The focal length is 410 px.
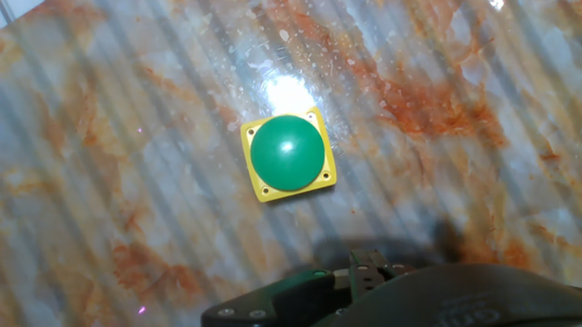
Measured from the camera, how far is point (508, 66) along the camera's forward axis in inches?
16.33

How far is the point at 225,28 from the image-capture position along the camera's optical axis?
1.366 feet

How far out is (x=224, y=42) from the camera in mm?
417

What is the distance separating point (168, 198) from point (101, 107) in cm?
11.4

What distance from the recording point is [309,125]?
32.9cm

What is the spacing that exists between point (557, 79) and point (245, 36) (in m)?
0.317

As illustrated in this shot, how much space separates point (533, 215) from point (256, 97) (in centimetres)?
30.4

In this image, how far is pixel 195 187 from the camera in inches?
16.47

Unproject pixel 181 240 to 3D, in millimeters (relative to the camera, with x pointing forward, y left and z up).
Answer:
(419, 117, -76)

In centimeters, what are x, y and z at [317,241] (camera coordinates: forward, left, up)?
(41.7, -2.1, -7.7)

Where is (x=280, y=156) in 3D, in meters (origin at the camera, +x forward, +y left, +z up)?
(0.326, 0.013, 0.007)

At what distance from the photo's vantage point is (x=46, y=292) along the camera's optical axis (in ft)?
1.370

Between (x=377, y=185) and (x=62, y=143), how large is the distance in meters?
0.323

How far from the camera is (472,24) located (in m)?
0.414

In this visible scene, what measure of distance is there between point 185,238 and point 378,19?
0.296 m

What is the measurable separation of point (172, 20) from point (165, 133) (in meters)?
0.115

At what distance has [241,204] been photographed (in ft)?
1.370

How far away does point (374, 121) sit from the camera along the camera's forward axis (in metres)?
0.417
